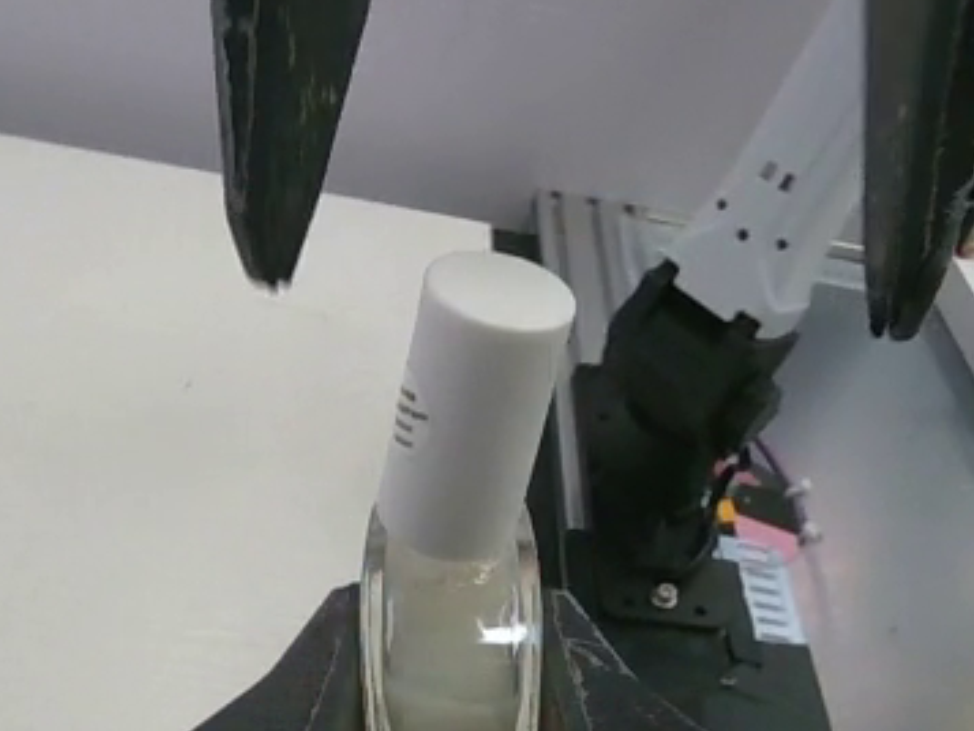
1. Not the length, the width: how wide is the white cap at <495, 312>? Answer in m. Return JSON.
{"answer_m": 0.015}
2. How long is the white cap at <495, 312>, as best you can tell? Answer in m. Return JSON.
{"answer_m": 0.034}
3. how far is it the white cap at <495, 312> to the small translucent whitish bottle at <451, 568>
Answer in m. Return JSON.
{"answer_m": 0.031}
